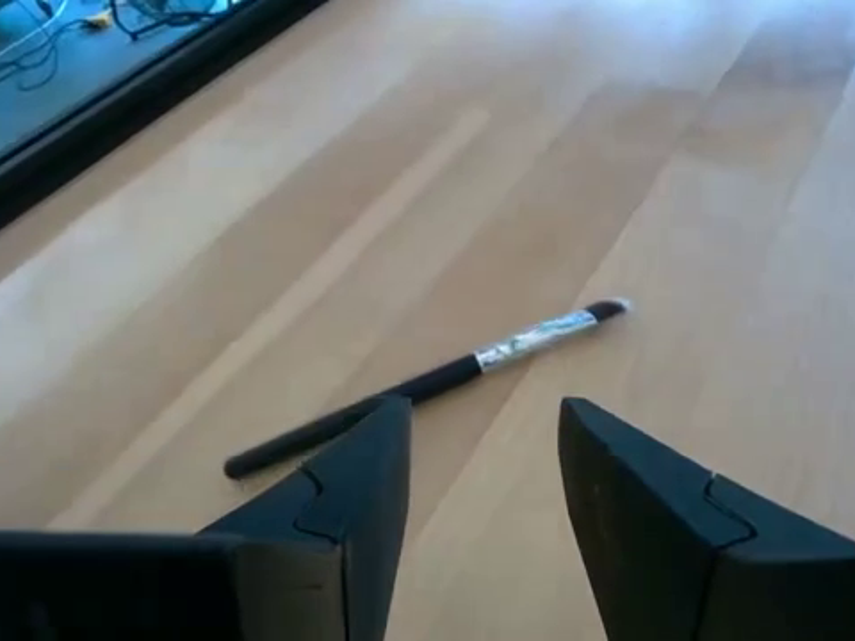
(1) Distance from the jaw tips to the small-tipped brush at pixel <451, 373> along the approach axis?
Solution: approximately 66 mm
